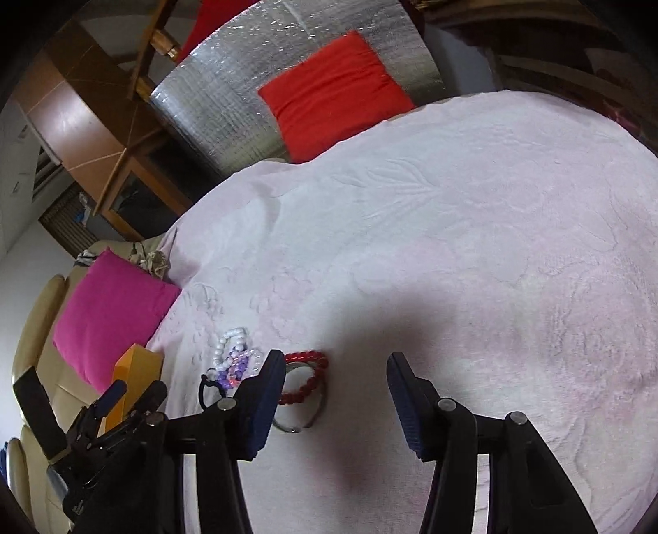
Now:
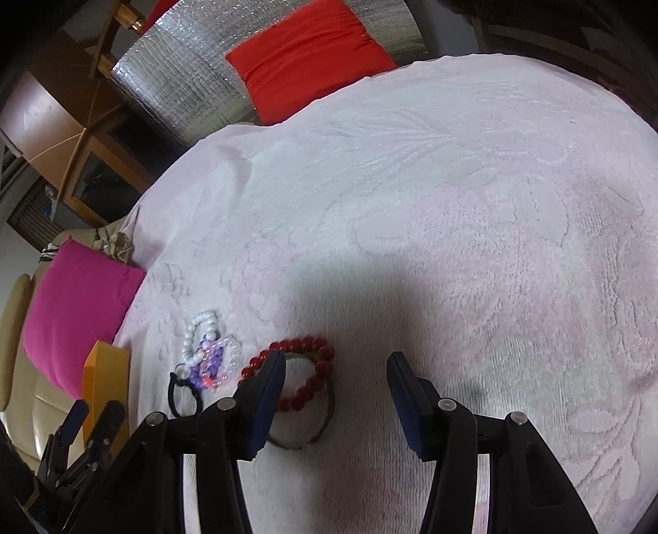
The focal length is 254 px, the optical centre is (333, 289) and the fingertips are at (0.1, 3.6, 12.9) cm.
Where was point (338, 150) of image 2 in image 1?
[349, 201]
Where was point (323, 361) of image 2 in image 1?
[321, 368]
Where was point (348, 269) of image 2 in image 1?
[346, 303]
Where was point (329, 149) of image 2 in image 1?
[342, 198]
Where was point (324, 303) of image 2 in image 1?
[326, 328]
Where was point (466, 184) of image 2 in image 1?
[441, 237]
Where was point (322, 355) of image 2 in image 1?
[320, 364]
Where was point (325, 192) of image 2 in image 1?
[336, 239]
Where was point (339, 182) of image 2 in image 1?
[346, 231]
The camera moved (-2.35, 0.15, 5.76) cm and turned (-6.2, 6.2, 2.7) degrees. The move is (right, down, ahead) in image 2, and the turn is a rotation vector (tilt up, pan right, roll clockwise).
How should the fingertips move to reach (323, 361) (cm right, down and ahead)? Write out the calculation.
Same point in image 1: (321, 368)
Lens distortion: small
Corrected for the turn = (321, 368) rotated by (6.2, -6.2, -2.7) degrees = (297, 340)
Parallax in x = 297 − 323 = -26 px
Pixels from centre = 297 − 333 = -36 px
Depth = (focal length × move right − pixels from centre × move ahead) ÷ parallax = (254 × (-2.35) − (-36) × 5.76) ÷ (-26) = (-596.9 − (-207.36)) ÷ (-26) = -389.54 ÷ (-26) = 15.0 cm
Right of the camera = (x − centre x) × depth ÷ focal length = (323 − 333) × 15.0 ÷ 254 = -0.6 cm
Down from the camera = (y − centre y) × depth ÷ focal length = (361 − 289) × 15.0 ÷ 254 = 4.3 cm
Offset = (right, down, depth) − fingertips = (-0.6, 4.3, 15.0) − (0.1, 3.6, 12.9) = (-0.7, 0.7, 2.1) cm
Is that point where the fingertips would close? no
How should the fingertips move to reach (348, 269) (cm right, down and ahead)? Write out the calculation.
Same point in image 1: (346, 303)
Lens distortion: small
Corrected for the turn = (346, 303) rotated by (6.2, -6.2, -2.7) degrees = (318, 275)
Parallax in x = 318 − 348 = -30 px
Pixels from centre = 318 − 333 = -15 px
Depth = (focal length × move right − pixels from centre × move ahead) ÷ parallax = (254 × (-2.35) − (-15) × 5.76) ÷ (-30) = (-596.9 − (-86.4)) ÷ (-30) = -510.5 ÷ (-30) = 17.0 cm
Right of the camera = (x − centre x) × depth ÷ focal length = (348 − 333) × 17.0 ÷ 254 = 1.0 cm
Down from the camera = (y − centre y) × depth ÷ focal length = (269 − 289) × 17.0 ÷ 254 = -1.3 cm
Offset = (right, down, depth) − fingertips = (1.0, -1.3, 17.0) − (0.1, 3.6, 12.9) = (0.9, -4.9, 4.1) cm
Is that point where the fingertips would close? no
